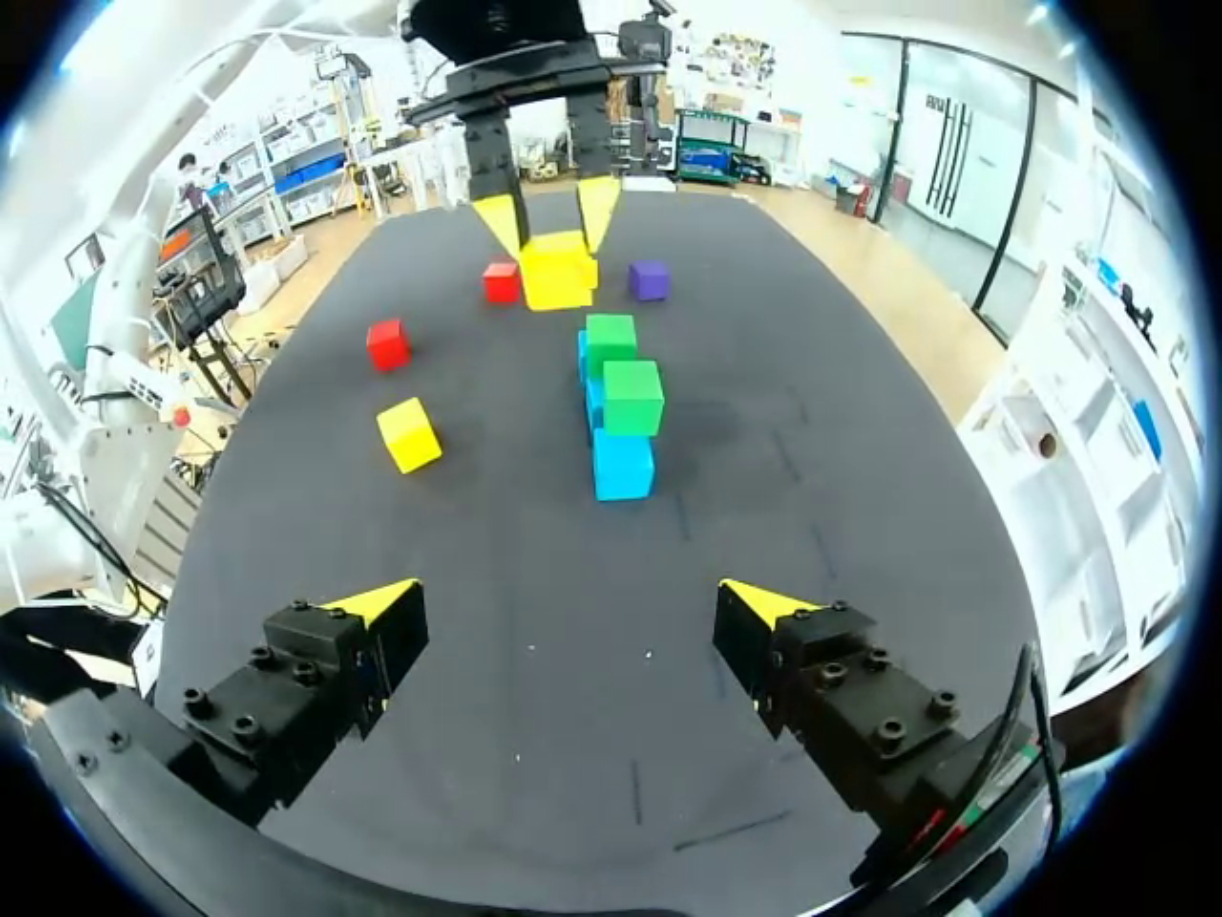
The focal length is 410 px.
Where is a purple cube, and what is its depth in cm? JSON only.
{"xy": [646, 276], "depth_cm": 34.3}
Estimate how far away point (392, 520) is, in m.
0.22
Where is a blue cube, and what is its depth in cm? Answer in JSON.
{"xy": [621, 457], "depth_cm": 21.3}
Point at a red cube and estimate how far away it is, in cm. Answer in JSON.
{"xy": [388, 344], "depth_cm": 29.6}
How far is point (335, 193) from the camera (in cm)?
303.2
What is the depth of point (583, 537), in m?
0.22
